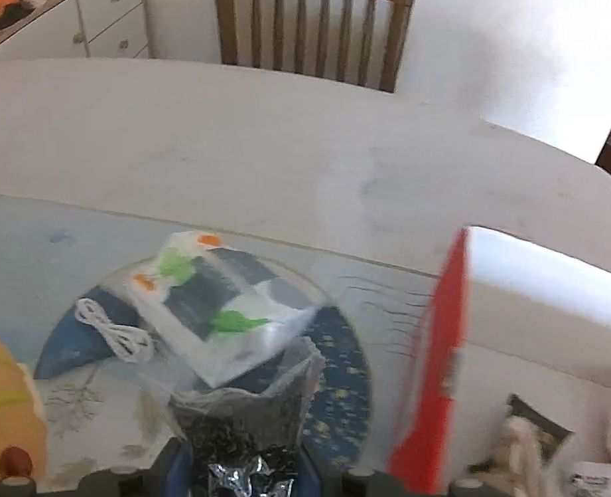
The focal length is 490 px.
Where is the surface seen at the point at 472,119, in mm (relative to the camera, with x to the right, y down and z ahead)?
(215, -169, 595)

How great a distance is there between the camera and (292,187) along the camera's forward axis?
472 millimetres

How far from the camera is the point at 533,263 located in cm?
29.5

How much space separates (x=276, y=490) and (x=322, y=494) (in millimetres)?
34

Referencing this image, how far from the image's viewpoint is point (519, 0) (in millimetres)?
1006

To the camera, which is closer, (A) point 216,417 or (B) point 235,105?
(A) point 216,417

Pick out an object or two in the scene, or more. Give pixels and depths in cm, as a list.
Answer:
- red box [587,346]: 32.6 cm

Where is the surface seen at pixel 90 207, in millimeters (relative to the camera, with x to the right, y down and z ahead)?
(-201, -44, 436)

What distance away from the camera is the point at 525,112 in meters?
1.212

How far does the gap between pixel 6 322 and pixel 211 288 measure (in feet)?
0.592

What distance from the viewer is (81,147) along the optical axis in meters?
0.502

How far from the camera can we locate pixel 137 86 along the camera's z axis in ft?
1.950

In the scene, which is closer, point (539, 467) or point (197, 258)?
point (539, 467)

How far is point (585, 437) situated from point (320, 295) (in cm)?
24.0

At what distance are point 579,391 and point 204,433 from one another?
0.332 meters

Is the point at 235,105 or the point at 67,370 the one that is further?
the point at 235,105

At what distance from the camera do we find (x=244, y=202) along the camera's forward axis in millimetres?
451

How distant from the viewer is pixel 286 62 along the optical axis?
3.966 feet
